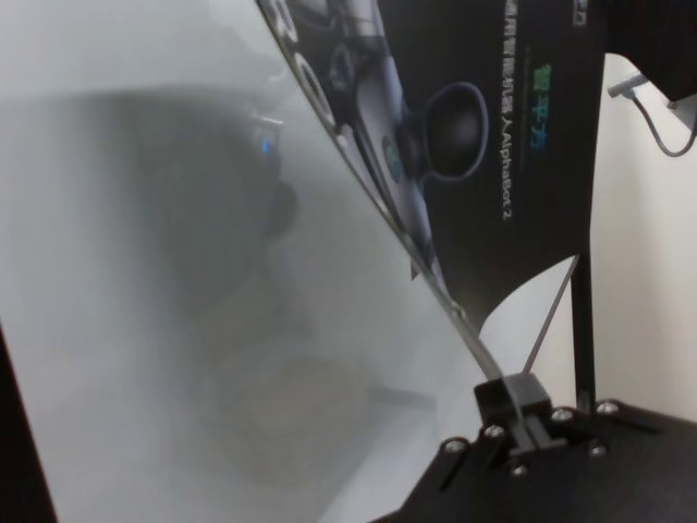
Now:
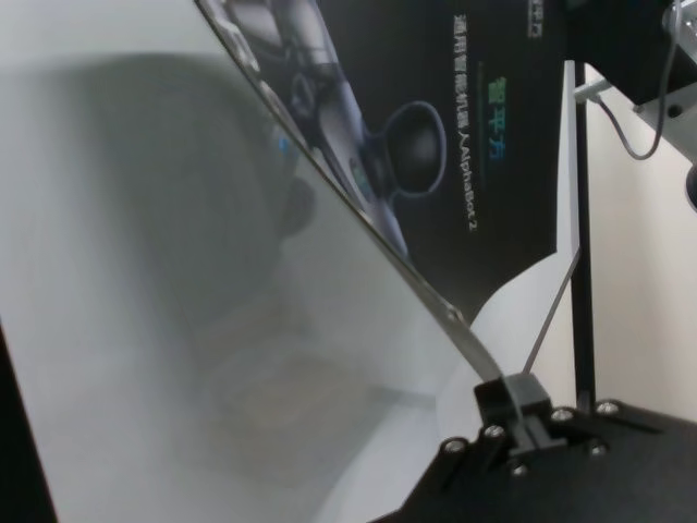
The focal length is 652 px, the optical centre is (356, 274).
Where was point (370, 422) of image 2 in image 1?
[371, 422]
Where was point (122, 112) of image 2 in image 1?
[122, 110]
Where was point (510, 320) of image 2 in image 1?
[510, 320]
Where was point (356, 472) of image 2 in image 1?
[357, 472]
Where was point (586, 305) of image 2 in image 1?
[586, 305]
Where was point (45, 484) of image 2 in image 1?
[45, 484]
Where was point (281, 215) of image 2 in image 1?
[282, 214]
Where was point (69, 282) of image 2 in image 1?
[69, 281]
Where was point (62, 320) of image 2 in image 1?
[62, 320]
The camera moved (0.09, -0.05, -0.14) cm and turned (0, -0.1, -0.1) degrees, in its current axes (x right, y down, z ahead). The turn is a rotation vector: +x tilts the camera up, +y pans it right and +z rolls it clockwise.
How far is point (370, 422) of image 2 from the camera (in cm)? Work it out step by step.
In image 1: (371, 422)
Lens distortion: small
Corrected for the turn = (371, 422) rotated by (0, 0.1, 0.1) degrees = (372, 422)
Parallax in x = 372 - 370 = 2 px, too small to triangulate
Estimated depth ≈ 38.1 cm
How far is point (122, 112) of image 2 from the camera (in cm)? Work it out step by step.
In image 1: (122, 110)
Lens distortion: small
Corrected for the turn = (122, 110) rotated by (0, 0.1, 0.1) degrees = (124, 110)
Parallax in x = 124 - 122 = 2 px, too small to triangulate
Estimated depth ≈ 20.8 cm
